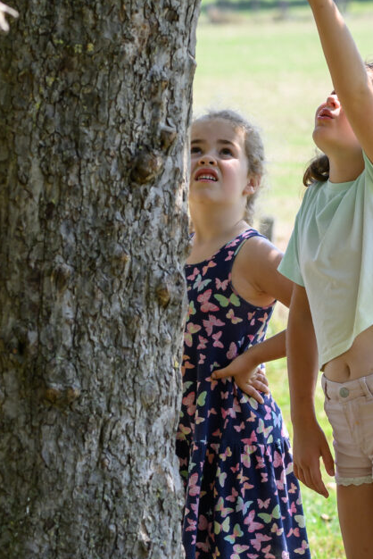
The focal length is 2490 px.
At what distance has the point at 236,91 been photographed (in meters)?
62.1

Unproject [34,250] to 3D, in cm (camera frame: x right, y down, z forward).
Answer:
(-30, -6, 490)

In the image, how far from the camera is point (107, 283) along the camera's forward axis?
4.94 metres

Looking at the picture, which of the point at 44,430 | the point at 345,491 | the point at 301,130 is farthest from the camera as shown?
the point at 301,130

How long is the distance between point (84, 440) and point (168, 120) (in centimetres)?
68

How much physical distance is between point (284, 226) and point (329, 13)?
1208 inches

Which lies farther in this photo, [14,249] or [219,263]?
[219,263]

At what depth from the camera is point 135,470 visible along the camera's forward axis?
5.01 meters

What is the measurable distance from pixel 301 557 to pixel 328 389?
0.90 meters

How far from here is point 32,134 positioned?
193 inches

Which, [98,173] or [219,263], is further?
[219,263]

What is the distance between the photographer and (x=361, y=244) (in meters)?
6.02

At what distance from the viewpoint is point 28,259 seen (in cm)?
491

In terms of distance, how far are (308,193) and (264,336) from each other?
773 mm

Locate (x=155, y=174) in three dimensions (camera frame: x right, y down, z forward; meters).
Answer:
(-0.06, -0.21, 5.01)

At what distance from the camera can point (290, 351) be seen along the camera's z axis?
663cm

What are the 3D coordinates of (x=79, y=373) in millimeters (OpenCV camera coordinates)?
(-210, 185, 4903)

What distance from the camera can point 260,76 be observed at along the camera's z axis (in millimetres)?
69776

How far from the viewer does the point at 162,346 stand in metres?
5.11

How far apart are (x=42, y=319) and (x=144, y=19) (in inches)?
25.2

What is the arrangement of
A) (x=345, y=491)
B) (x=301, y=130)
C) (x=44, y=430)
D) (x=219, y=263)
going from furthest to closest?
(x=301, y=130) > (x=219, y=263) > (x=345, y=491) > (x=44, y=430)

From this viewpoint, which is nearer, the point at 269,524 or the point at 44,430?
the point at 44,430

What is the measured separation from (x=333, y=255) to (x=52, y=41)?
145cm
